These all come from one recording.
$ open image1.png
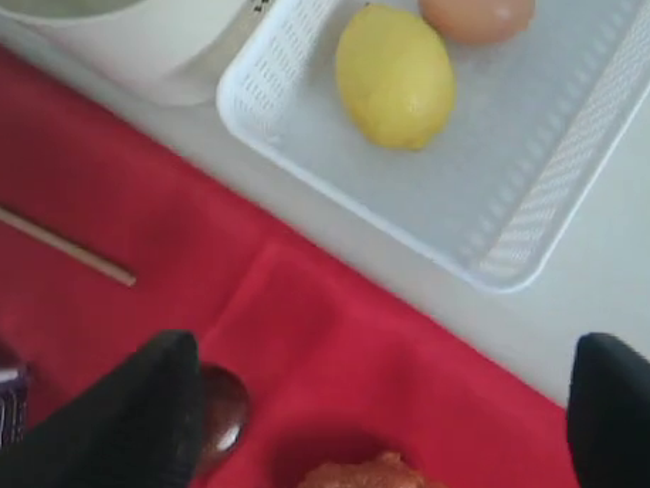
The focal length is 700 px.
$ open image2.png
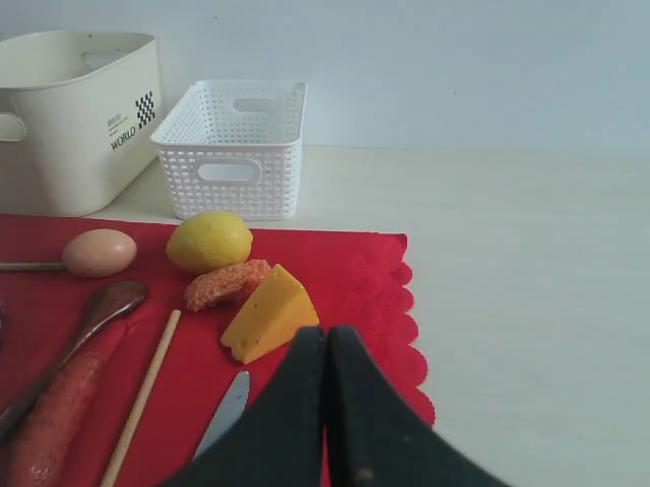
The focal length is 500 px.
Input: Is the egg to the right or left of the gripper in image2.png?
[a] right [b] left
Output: b
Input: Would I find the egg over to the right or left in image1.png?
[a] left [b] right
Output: b
